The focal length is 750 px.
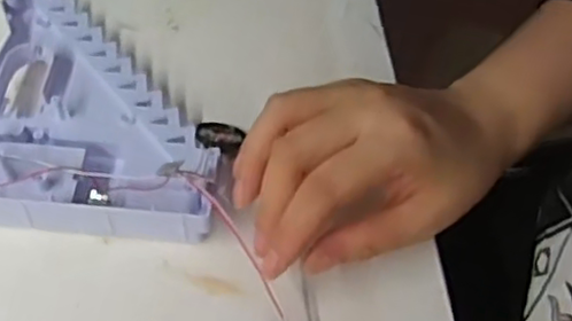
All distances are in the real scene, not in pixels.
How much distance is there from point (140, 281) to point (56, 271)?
40 mm

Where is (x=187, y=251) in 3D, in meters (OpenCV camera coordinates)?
(-0.047, 0.043, 0.357)

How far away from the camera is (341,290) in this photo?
1.131 ft

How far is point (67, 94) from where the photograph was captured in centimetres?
38.1

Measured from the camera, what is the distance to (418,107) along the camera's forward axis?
1.096ft

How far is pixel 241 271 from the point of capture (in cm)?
35.4

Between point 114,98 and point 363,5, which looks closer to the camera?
point 114,98

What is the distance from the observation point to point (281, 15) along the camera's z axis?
440mm

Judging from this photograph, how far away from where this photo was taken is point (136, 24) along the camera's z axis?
0.430 metres

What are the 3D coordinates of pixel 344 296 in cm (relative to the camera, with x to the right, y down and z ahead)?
(2.5, 6.0, 34.4)

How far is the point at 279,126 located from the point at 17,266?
14.3cm

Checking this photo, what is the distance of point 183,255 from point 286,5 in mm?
170

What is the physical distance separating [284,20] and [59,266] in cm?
19.2

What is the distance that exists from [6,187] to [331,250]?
15.5 centimetres

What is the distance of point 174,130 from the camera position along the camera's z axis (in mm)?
374

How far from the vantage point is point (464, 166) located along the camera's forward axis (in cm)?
33.6

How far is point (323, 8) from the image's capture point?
1.436 feet

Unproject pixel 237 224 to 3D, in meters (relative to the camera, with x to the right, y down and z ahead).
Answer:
(-0.023, 0.029, 0.343)

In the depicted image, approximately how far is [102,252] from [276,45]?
0.518 feet
